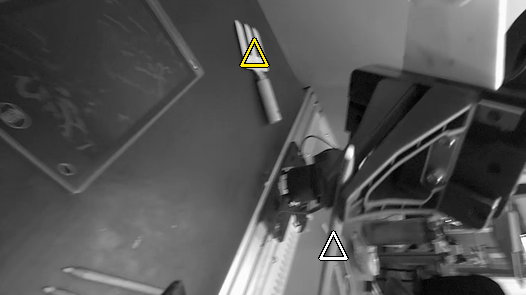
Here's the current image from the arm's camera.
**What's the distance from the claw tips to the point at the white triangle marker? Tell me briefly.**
The gap is 3.8 cm.

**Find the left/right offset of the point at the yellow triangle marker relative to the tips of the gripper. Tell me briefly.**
From here, 5.8 cm to the left.

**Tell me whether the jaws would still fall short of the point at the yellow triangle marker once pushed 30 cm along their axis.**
yep

